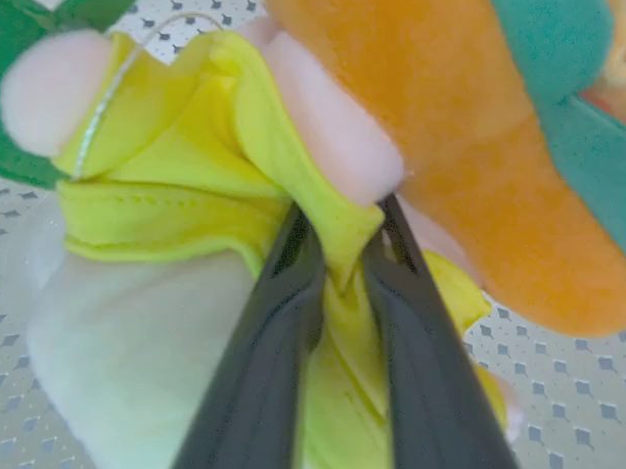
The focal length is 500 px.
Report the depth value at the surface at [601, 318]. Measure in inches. 4.0 inches
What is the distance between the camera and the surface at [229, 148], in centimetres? 9.9 centimetres
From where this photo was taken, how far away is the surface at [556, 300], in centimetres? 10.6 centimetres
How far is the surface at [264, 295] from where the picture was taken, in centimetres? 7.8 centimetres
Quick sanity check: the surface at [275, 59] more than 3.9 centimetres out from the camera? yep
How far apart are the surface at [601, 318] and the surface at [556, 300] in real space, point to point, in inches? 0.4 inches
